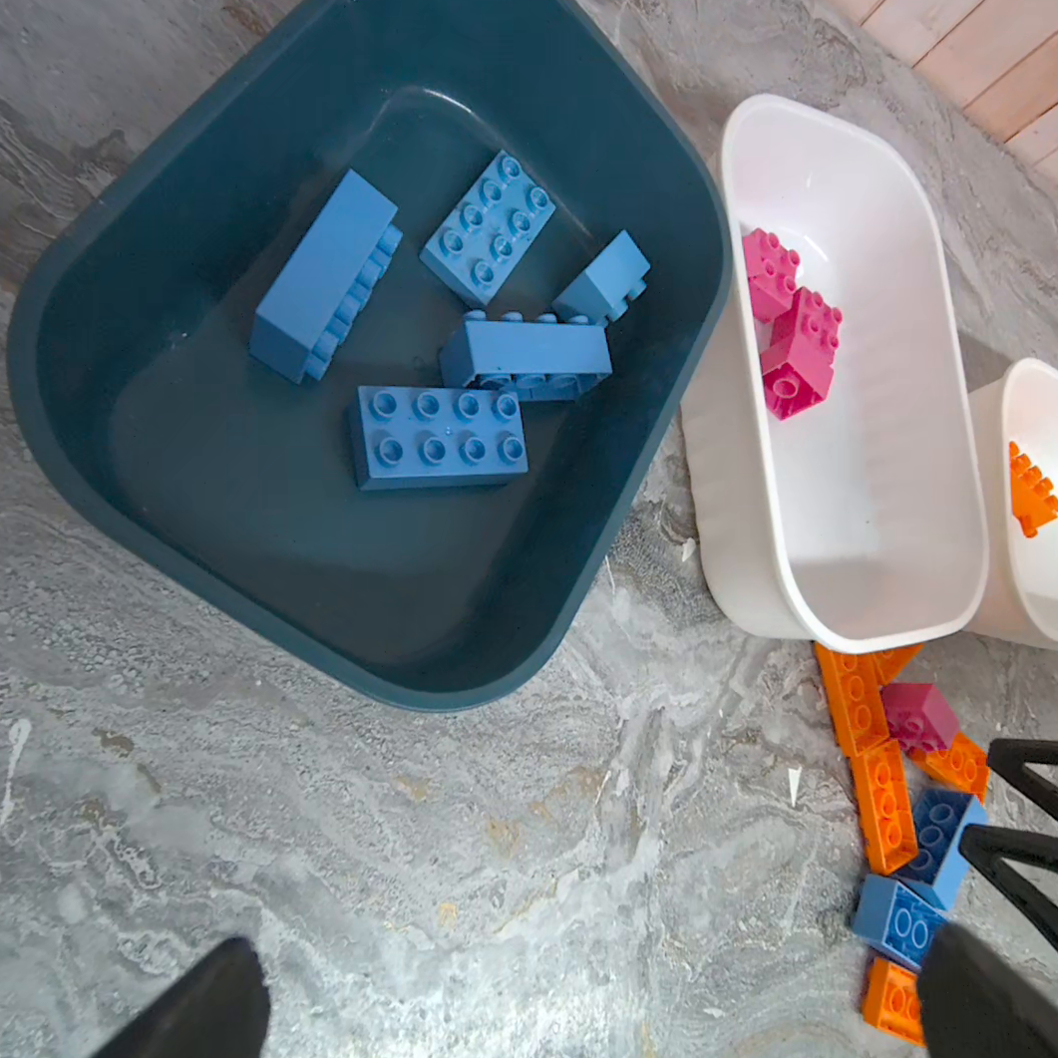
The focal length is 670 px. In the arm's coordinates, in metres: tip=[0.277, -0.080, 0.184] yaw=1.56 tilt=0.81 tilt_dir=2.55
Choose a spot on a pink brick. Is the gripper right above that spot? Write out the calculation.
Pink brick: at (924, 723)
Where the gripper would land: (337, 821)
Error right in the image ≈ 0.309 m
Error up in the image ≈ 0.030 m
Image right, in the arm's axes = (cos(yaw), sin(yaw)) = (cos(1.56), sin(1.56)) = (0.011, 1.000)
Image up, in the arm's axes = (-sin(yaw), cos(yaw)) = (-1.000, 0.011)
Move = error right * image right + error up * image up = 0.309 * (0.011, 1.000) + 0.030 * (-1.000, 0.011) = (-0.027, 0.309) m
Target = tip + move = (0.277, -0.080) + (-0.027, 0.309) = (0.250, 0.229) m
Length of the move = sqrt((-0.027)^2 + 0.309^2) = 0.310 m
Lined up (within 0.02 m)? 0.310 >= 0.02, so no
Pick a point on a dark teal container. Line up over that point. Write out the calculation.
Dark teal container: at (420, 594)
Where the gripper would land: (337, 821)
Error right in the image ≈ 0.024 m
Error up in the image ≈ 0.078 m
Image right, in the arm's axes = (cos(yaw), sin(yaw)) = (cos(1.56), sin(1.56)) = (0.011, 1.000)
Image up, in the arm's axes = (-sin(yaw), cos(yaw)) = (-1.000, 0.011)
Move = error right * image right + error up * image up = 0.024 * (0.011, 1.000) + 0.078 * (-1.000, 0.011) = (-0.078, 0.025) m
Target = tip + move = (0.277, -0.080) + (-0.078, 0.025) = (0.199, -0.055) m
Length of the move = sqrt((-0.078)^2 + 0.025^2) = 0.082 m
Already lined up (within 0.02 m)? 0.082 >= 0.02, so no
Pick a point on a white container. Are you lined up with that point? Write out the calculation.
White container: at (839, 499)
Where the gripper would land: (337, 821)
Error right in the image ≈ 0.275 m
Error up in the image ≈ 0.154 m
Image right, in the arm's axes = (cos(yaw), sin(yaw)) = (cos(1.56), sin(1.56)) = (0.011, 1.000)
Image up, in the arm's axes = (-sin(yaw), cos(yaw)) = (-1.000, 0.011)
Move = error right * image right + error up * image up = 0.275 * (0.011, 1.000) + 0.154 * (-1.000, 0.011) = (-0.151, 0.277) m
Target = tip + move = (0.277, -0.080) + (-0.151, 0.277) = (0.126, 0.197) m
Length of the move = sqrt((-0.151)^2 + 0.277^2) = 0.315 m
Lined up (within 0.02 m)? 0.315 >= 0.02, so no
